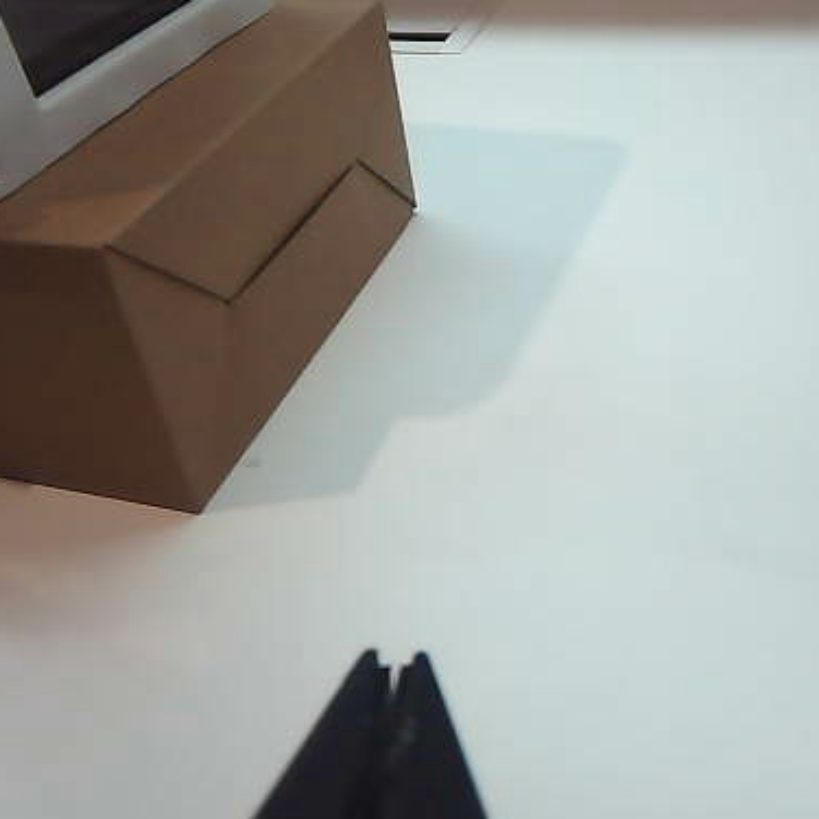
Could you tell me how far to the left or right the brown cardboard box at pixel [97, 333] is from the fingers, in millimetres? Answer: Left by 95 mm.
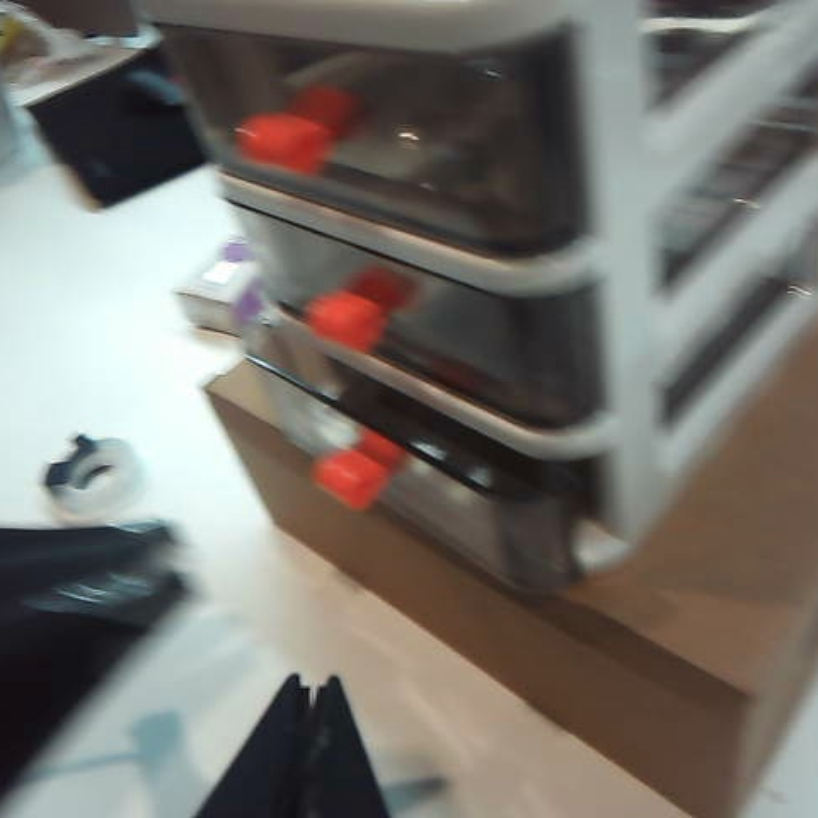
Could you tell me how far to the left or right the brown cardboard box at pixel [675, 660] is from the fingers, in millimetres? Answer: Right by 83 mm.
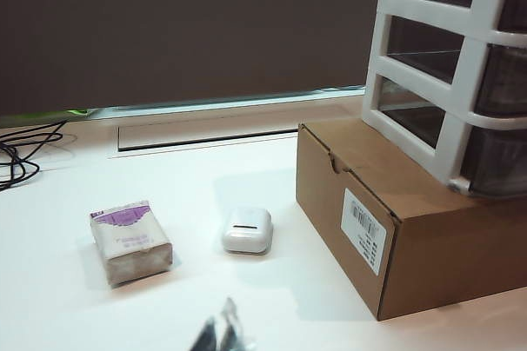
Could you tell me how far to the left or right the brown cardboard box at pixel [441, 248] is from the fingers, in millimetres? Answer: Right by 133 mm.
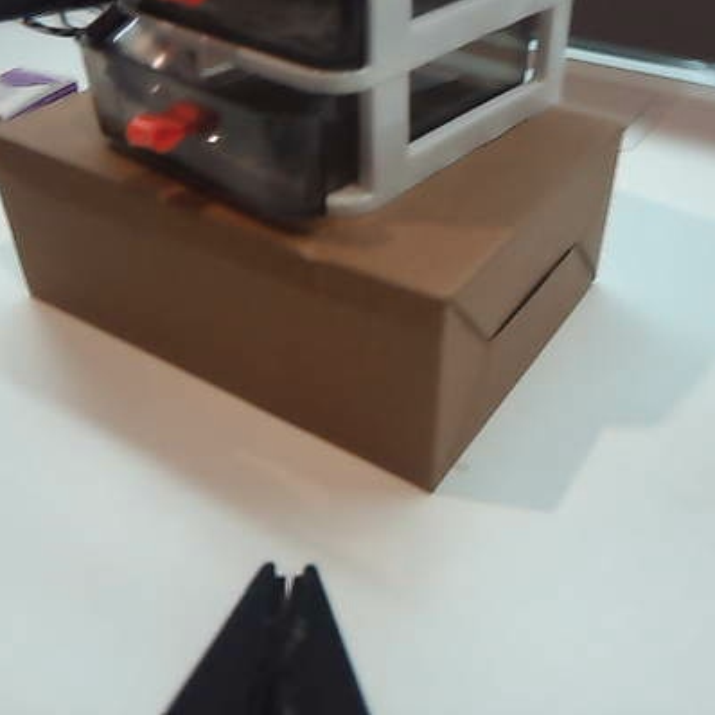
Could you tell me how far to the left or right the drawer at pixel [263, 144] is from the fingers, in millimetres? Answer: Left by 30 mm.
